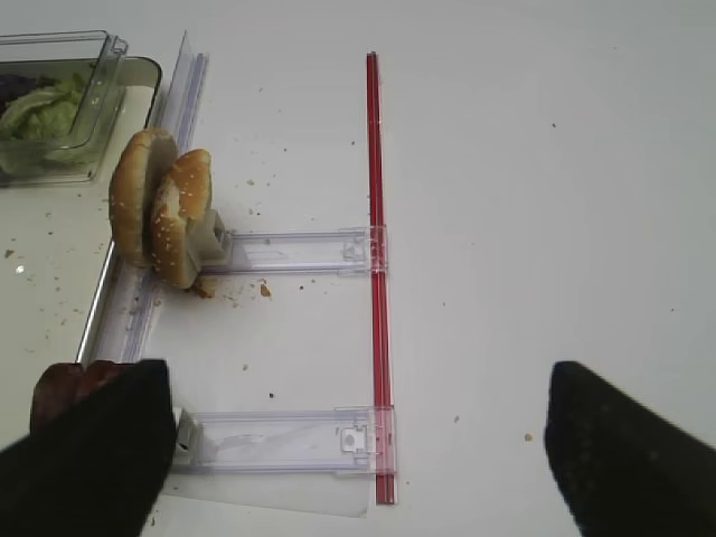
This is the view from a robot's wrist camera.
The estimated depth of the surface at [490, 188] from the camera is 17.1 inches.
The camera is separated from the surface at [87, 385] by 11.0 inches.
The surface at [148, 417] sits 4.2 inches from the camera.
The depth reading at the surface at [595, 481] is 3.9 inches.
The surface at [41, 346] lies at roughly 14.3 inches from the camera.
